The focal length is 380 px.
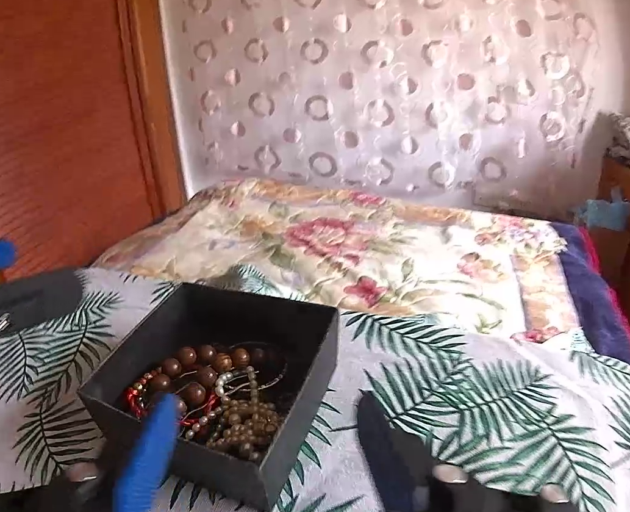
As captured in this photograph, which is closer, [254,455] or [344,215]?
[254,455]

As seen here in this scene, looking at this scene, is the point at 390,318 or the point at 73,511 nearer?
the point at 73,511

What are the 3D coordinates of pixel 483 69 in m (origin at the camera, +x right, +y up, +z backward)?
(0.868, 0.952, -1.593)

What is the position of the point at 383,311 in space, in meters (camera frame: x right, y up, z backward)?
(0.149, -0.116, -0.794)

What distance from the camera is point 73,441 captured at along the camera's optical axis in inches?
8.10

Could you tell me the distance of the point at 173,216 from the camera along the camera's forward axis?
1.25 m

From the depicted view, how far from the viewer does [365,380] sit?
264mm

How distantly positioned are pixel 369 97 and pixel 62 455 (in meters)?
1.98

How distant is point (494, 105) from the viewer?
1.66m

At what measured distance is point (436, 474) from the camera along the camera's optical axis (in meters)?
0.07

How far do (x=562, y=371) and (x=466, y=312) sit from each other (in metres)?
0.55

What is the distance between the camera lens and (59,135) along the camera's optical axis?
0.86m

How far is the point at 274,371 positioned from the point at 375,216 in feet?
3.46

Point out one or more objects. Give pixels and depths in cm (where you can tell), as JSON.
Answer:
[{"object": "wooden wardrobe", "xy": [24, 94], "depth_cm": 70.7}, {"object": "black open box", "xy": [310, 370]}, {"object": "dark brown wooden bead bracelet", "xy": [195, 367]}]

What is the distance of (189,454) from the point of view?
16.1 centimetres

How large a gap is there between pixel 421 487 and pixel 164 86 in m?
2.36

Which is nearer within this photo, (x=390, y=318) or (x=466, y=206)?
(x=390, y=318)

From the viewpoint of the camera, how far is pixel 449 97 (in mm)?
1723
